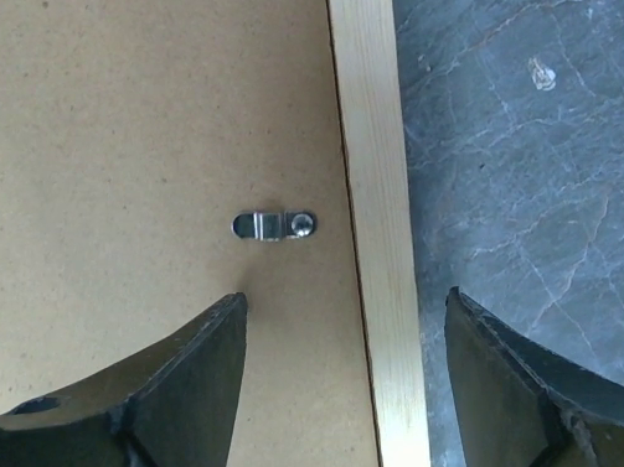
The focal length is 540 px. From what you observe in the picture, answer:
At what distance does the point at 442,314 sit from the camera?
0.168 metres

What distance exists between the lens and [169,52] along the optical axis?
5.74 inches

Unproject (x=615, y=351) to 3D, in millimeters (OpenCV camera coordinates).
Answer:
(102, 40, 172)

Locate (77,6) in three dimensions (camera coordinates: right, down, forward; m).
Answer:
(-0.060, -0.058, 0.143)

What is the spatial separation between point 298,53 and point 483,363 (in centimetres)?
9.4

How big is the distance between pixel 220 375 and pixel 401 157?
0.245ft

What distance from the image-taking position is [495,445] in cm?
9.4

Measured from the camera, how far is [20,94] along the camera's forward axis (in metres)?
0.148

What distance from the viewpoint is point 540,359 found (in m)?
0.092

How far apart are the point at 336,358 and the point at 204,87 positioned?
9.0cm

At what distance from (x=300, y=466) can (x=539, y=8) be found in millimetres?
160

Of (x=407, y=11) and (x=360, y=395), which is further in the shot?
(x=360, y=395)

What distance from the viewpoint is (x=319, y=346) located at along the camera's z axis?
0.552 ft

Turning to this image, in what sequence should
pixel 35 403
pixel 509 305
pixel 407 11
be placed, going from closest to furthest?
pixel 35 403 → pixel 407 11 → pixel 509 305

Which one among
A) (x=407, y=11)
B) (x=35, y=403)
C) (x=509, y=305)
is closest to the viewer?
(x=35, y=403)

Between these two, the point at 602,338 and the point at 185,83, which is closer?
the point at 185,83

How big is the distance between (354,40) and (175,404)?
0.099 metres

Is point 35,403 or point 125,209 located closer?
point 35,403

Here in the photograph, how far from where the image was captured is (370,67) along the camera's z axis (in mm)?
141

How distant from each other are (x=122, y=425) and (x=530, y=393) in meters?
0.057

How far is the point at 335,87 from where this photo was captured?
148mm

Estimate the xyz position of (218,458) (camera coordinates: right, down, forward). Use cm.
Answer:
(-2.0, 4.9, 11.7)

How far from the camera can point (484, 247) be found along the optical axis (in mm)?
163
